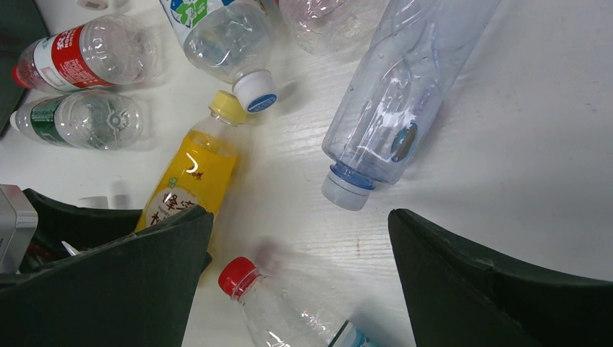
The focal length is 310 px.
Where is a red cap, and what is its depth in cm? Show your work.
Location: (237, 276)
Edge pixels: (223, 290), (251, 262)
Span in pixels = sqrt((251 - 223)**2 + (290 - 262)**2) = 40 px
Actual span ~ 3.2 cm
Distance from the camera = focal length * actual span / span in pixels = 310 * 3.2 / 40 = 24.8 cm
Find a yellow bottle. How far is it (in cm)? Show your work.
Location: (194, 181)
Edge pixels: (174, 157), (226, 187)
Span in pixels = sqrt((226 - 174)**2 + (187 - 157)**2) = 60 px
Actual span ~ 5.2 cm
Distance from the camera = focal length * actual span / span in pixels = 310 * 5.2 / 60 = 26.9 cm
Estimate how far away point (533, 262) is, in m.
0.19
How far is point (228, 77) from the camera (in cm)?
23.9
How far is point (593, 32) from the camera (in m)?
0.17
